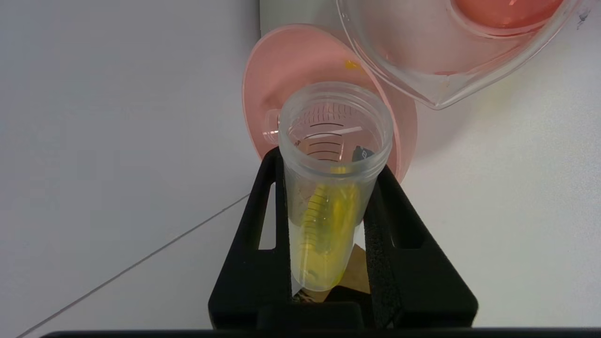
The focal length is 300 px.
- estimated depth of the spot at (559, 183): 18.9 centimetres
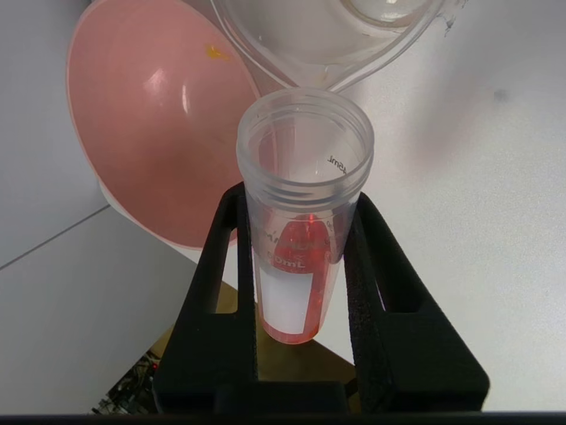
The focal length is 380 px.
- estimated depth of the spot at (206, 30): 22.9 centimetres
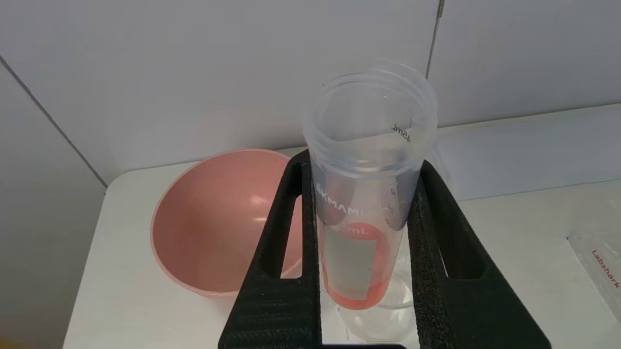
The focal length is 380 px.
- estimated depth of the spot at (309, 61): 38.4 centimetres
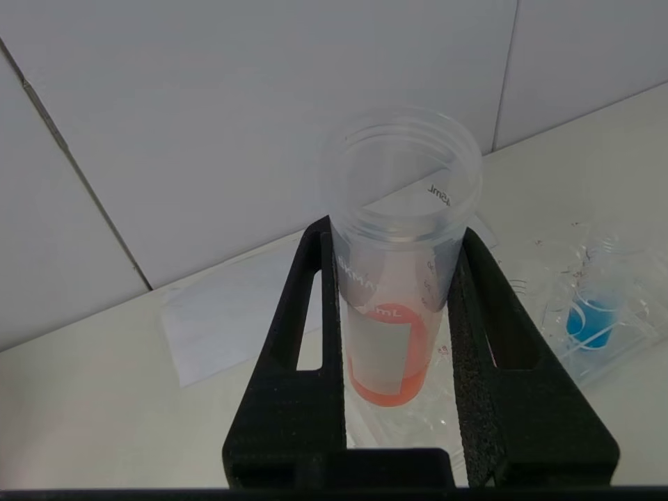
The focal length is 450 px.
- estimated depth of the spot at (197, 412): 33.2 centimetres
